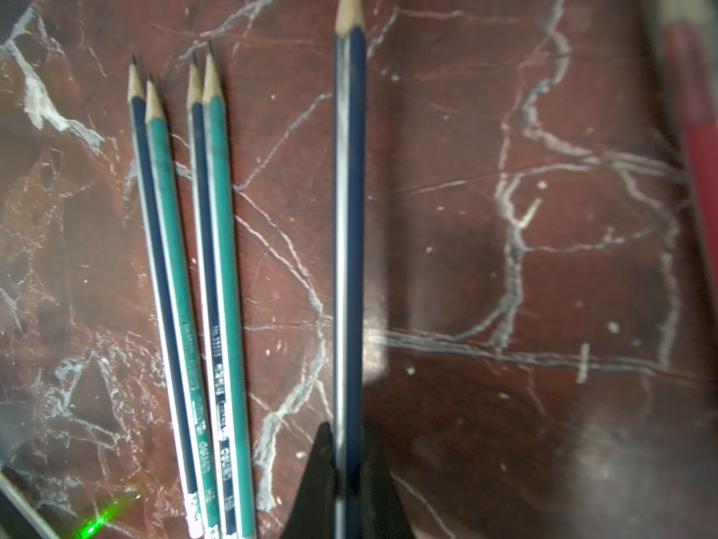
The range from the camera to the point at column 57, row 209 is 0.15m.
The range from the camera to the point at column 623, row 209 is 0.07m.
The range from the camera to the point at column 374, row 404 is 0.10m.
The range from the camera to the point at column 560, row 184 is 0.07m.
